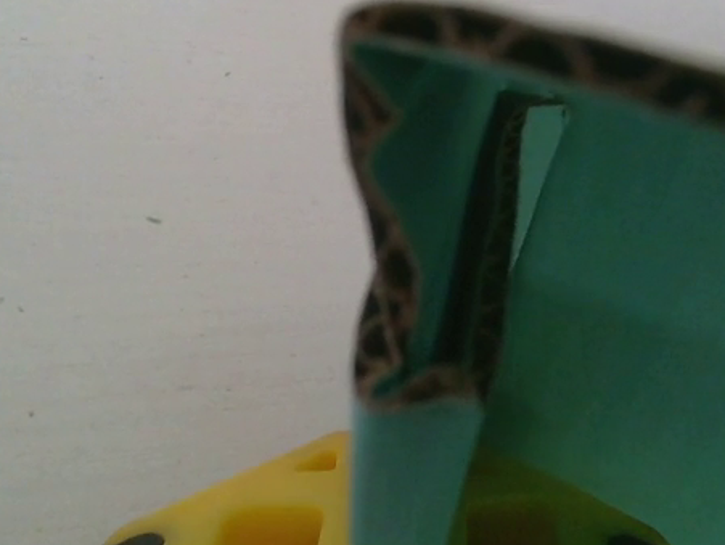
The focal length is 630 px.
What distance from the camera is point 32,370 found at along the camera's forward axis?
11.4 centimetres

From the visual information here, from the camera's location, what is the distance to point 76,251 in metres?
0.118

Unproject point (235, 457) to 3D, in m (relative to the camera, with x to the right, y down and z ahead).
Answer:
(-0.023, 0.034, 0.118)

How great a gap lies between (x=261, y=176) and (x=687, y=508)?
0.092m

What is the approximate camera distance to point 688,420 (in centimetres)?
8.9

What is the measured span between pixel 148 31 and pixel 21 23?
2.5 cm

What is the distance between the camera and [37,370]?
0.375 ft

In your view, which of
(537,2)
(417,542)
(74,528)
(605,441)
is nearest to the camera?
(417,542)

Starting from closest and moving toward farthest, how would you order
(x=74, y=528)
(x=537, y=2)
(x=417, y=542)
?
(x=417, y=542) → (x=74, y=528) → (x=537, y=2)

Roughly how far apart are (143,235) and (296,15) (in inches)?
2.26

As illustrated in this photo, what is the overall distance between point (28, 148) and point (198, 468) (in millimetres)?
69

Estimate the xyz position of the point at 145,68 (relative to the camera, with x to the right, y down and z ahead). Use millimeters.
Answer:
(-44, -42, 126)

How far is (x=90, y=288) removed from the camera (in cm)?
11.8

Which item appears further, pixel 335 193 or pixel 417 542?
pixel 335 193

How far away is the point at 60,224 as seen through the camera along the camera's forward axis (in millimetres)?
118

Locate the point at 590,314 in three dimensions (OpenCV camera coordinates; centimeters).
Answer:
(3.0, 0.5, 8.5)

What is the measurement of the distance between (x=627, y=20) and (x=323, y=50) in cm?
7.5

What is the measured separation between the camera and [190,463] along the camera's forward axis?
11.6 centimetres

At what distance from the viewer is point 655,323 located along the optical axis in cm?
8.6

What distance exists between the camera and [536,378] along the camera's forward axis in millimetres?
85

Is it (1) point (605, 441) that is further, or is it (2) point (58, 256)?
(2) point (58, 256)

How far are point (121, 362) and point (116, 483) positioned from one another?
2.1 cm
